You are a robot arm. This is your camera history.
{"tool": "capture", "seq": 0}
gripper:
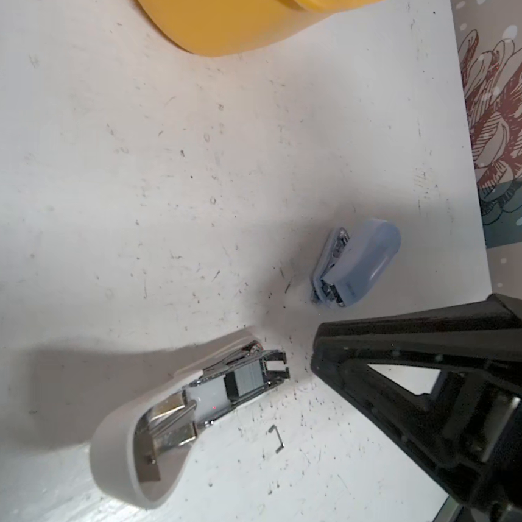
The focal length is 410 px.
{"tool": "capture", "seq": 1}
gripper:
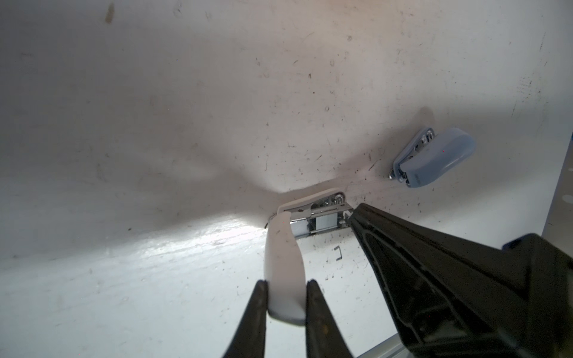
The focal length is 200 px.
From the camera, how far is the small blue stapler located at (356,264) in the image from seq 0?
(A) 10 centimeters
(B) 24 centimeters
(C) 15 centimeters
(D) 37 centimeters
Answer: (B)
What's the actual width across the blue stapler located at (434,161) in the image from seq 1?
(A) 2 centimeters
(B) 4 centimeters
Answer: (B)
